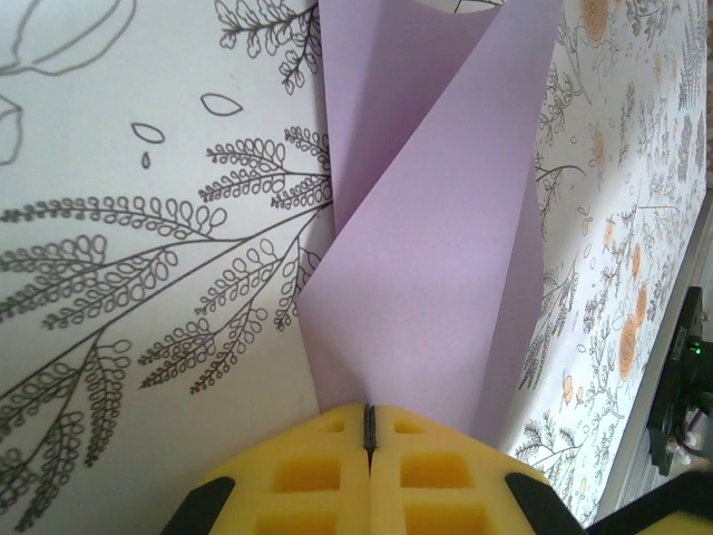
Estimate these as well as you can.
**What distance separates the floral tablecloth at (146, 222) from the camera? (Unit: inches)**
2.5 in.

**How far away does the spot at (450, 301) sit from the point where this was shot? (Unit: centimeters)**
9.8 cm.

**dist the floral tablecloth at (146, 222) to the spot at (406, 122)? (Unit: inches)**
2.2 in.

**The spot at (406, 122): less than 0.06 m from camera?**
No.

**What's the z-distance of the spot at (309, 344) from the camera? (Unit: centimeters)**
8.6 cm.

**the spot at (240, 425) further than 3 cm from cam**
Yes.

